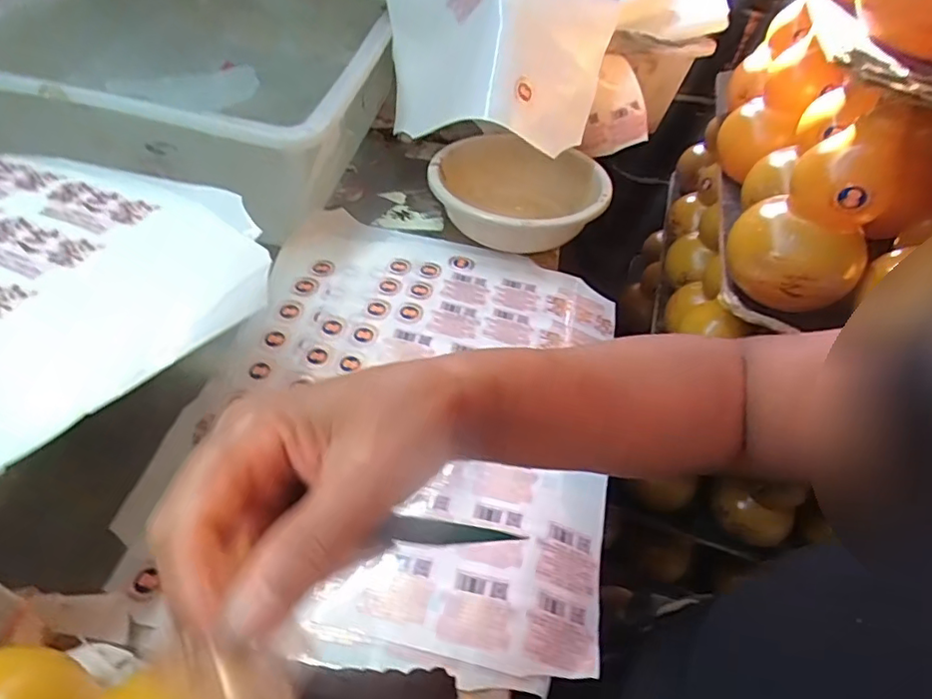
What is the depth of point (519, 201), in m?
0.604
